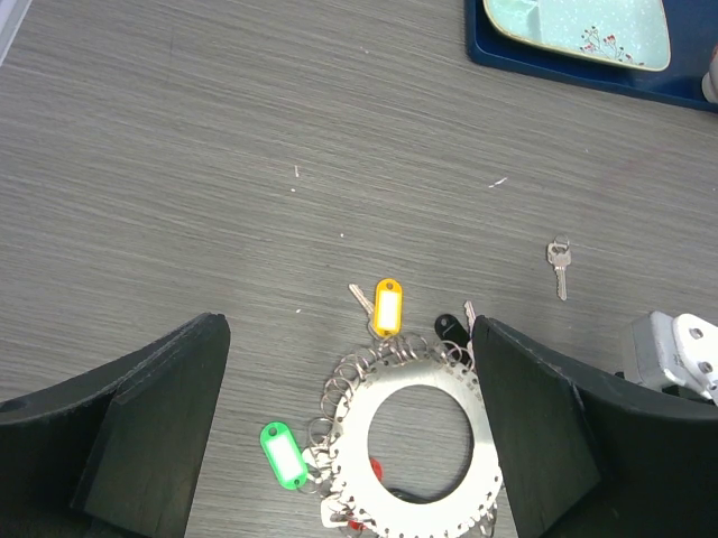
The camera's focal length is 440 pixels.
To pick up the green key tag located at [284, 454], how wide is it across? [m] A rough figure will do. Digits only.
0.02
Please determine how far apart the green key tag located at [284, 454] and the yellow key tag located at [387, 306] are. [m] A rough figure will do. Digits only.
0.13
Give the true size of the green key tag located at [284, 454] along its longest axis. [m] A rough figure will do. Digits only.
0.05
Looking at this picture, how long is the yellow key tag located at [387, 306]? [m] A rough figure will do. Digits only.
0.05
Between the green key tag located at [284, 454] and the loose silver key located at [559, 266], which is at greater depth?
loose silver key
camera to the yellow key tag located at [387, 306] distance pls
[m] A rough figure will do. Digits only.
0.35
